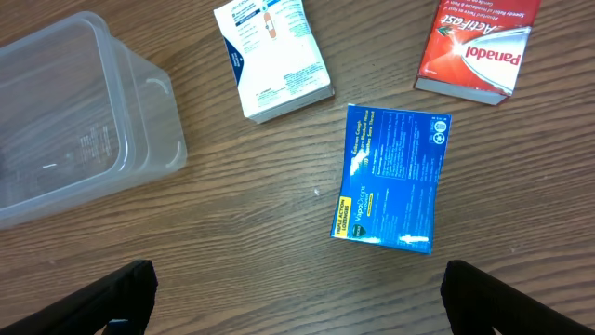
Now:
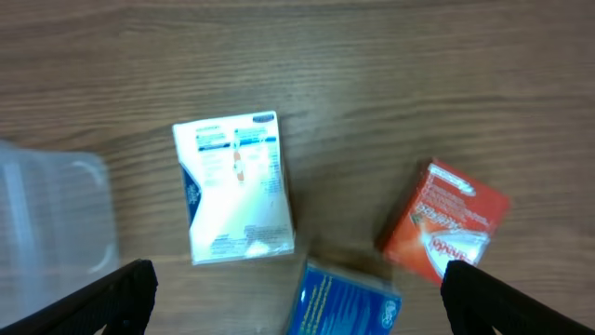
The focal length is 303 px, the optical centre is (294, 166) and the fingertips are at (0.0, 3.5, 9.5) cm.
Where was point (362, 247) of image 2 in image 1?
[402, 92]
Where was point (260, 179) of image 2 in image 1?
[289, 29]
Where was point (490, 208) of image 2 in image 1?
[521, 1]
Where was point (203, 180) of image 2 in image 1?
[242, 48]
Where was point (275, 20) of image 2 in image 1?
out of view
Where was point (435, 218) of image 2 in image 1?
[466, 27]
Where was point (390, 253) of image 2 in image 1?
[427, 72]
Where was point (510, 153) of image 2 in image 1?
out of view
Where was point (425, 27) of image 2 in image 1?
out of view
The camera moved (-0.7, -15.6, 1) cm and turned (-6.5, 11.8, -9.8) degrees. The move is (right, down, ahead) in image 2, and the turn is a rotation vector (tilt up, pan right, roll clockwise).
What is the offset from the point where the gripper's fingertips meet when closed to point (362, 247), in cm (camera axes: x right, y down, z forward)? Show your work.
Match in image 1: (402, 92)
Lens distortion: small
Corrected for the turn = (402, 92) rotated by (6.5, -11.8, 9.8) degrees = (351, 74)
Disparity in y = 74 - 247 = -173 px
Pixels from centre = 74 - 166 = -92 px
Depth = (focal length * move down - pixels from centre * move ahead) / disparity = (303 * (-15.6) - (-92) * 1) / (-173) = (-4726.8 - (-92)) / (-173) = -4634.8 / (-173) = 26.8 cm
Right of the camera = (x - centre x) * depth / focal length = (362 - 294) * 26.8 / 303 = 6.0 cm
Down from the camera = (y - centre y) * depth / focal length = (247 - 166) * 26.8 / 303 = 7.2 cm
From the fingertips = (right, down, depth) - fingertips = (6.0, 7.2, 26.8) - (0.0, 3.5, 9.5) = (6.0, 3.7, 17.3) cm
Is that point where the fingertips would close? no
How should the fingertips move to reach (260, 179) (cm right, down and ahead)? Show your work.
Match in image 1: (289, 29)
Lens distortion: small
Corrected for the turn = (289, 29) rotated by (6.5, -11.8, 9.8) degrees = (252, -22)
Disparity in y = -22 - 179 = -201 px
Pixels from centre = -22 - 166 = -188 px
Depth = (focal length * move down - pixels from centre * move ahead) / disparity = (303 * (-15.6) - (-188) * 1) / (-201) = (-4726.8 - (-188)) / (-201) = -4538.8 / (-201) = 22.6 cm
Right of the camera = (x - centre x) * depth / focal length = (260 - 294) * 22.6 / 303 = -2.5 cm
Down from the camera = (y - centre y) * depth / focal length = (179 - 166) * 22.6 / 303 = 1.0 cm
From the fingertips = (right, down, depth) - fingertips = (-2.5, 1.0, 22.6) - (0.0, 3.5, 9.5) = (-2.5, -2.5, 13.1) cm
Is that point where the fingertips would close? no
